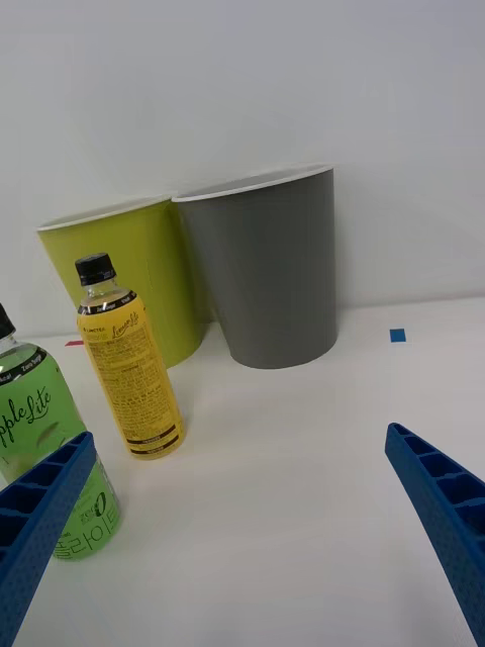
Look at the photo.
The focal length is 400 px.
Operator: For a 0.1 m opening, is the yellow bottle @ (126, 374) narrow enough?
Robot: yes
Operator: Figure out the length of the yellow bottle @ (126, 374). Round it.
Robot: 0.21 m
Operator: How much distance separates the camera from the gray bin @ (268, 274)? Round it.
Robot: 0.45 m
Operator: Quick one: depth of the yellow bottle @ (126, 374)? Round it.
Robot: 0.36 m
